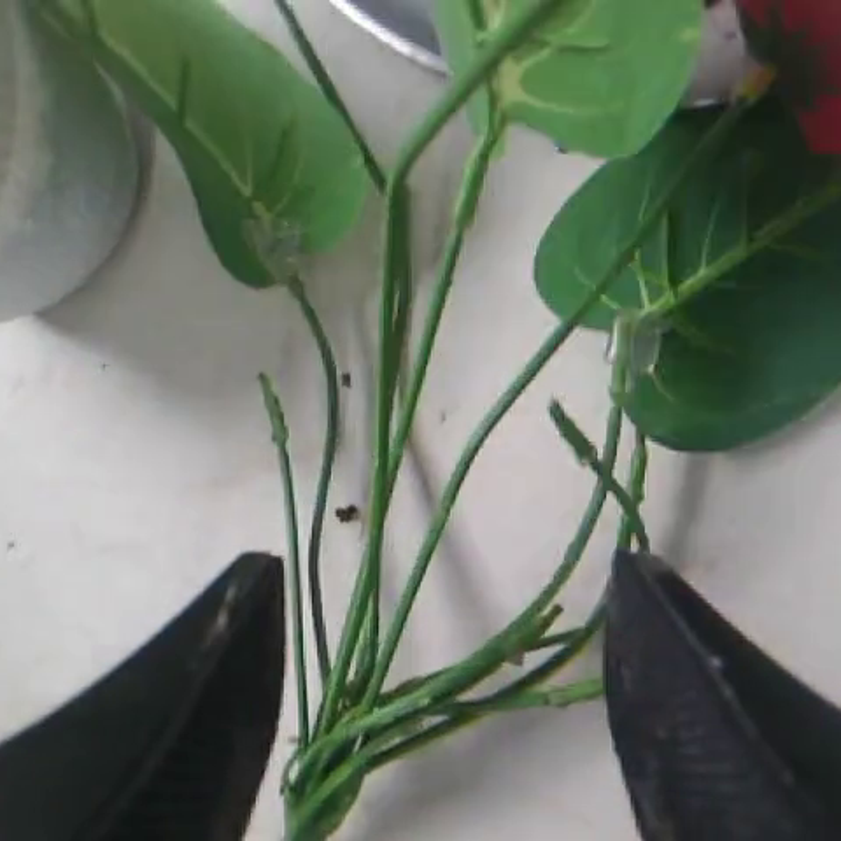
The leaf seen at (754, 298) is located 118 mm from the end effector's fingertips.
